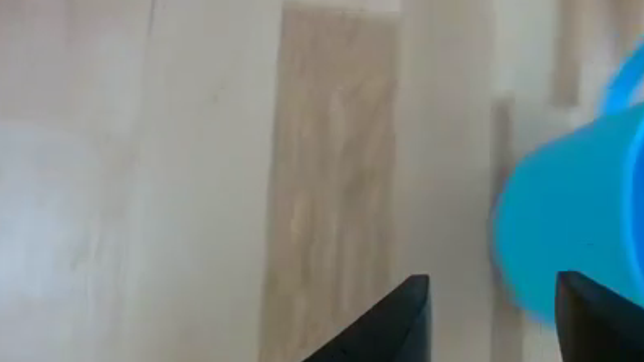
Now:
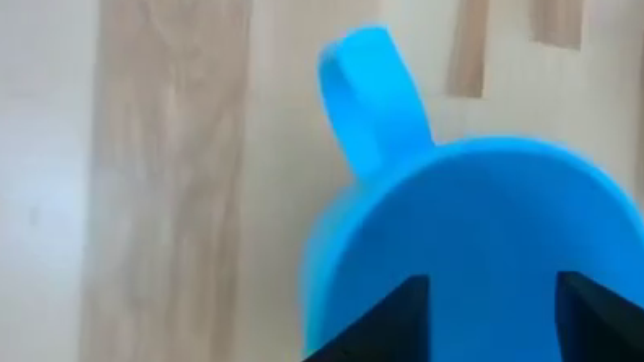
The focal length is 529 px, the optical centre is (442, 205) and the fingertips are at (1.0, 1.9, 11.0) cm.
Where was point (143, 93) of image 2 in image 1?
[314, 103]
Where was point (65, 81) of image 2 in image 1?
[253, 91]
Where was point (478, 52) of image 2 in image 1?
[574, 72]
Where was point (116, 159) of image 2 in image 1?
[291, 156]
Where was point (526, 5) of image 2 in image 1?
[608, 40]
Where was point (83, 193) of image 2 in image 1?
[265, 185]
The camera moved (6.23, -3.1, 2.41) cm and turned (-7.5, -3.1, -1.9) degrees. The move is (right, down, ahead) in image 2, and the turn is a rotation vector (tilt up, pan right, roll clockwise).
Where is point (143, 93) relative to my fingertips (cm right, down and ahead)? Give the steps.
In image 1: (314, 103)
Lens distortion: small
With the camera's turn undone = (314, 103) rotated by (7.5, 3.1, 1.9) degrees = (345, 27)
Shift in x = 345 − 143 = 202 px
Pixels from centre = 345 − 442 = -97 px
Depth = (focal length × move right − pixels from centre × move ahead) / shift = (529 × 6.23 − (-97) × 2.41) / 202 = (3295.67 − (-233.77)) / 202 = 3529.44 / 202 = 17.5 cm
Right of the camera = (x − centre x) × depth / focal length = (143 − 442) × 17.5 / 529 = -9.9 cm
Down from the camera = (y − centre y) × depth / focal length = (93 − 205) × 17.5 / 529 = -3.7 cm
From the fingertips = (right, down, depth) − fingertips = (-9.9, -3.7, 17.5) − (1.0, 1.9, 11.0) = (-10.9, -5.6, 6.5) cm
If I closed now, would that point be between the fingertips? no
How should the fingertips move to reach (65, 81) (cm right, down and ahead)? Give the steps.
In image 1: (253, 91)
Lens distortion: small
With the camera's turn undone = (253, 91) rotated by (7.5, 3.1, 1.9) degrees = (283, 13)
Shift in x = 283 − 65 = 218 px
Pixels from centre = 283 − 442 = -159 px
Depth = (focal length × move right − pixels from centre × move ahead) / shift = (529 × 6.23 − (-159) × 2.41) / 218 = (3295.67 − (-383.19)) / 218 = 3678.86 / 218 = 16.9 cm
Right of the camera ≈ -12.2 cm
Down from the camera ≈ -4.0 cm
From the fingertips = (right, down, depth) − fingertips = (-12.2, -4.0, 16.9) − (1.0, 1.9, 11.0) = (-13.2, -5.9, 5.9) cm
If I closed now, would that point be between the fingertips? no
